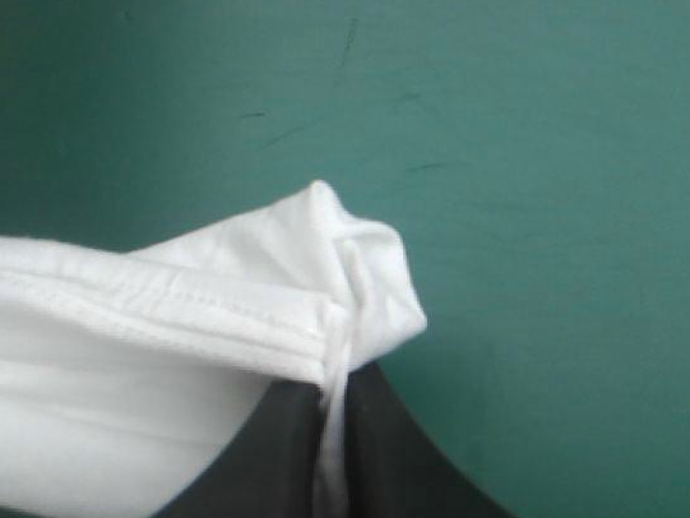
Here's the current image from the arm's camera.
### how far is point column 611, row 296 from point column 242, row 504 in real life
5.7 inches

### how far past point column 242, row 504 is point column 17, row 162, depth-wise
4.0 inches

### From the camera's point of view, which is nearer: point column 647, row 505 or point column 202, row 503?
point column 202, row 503

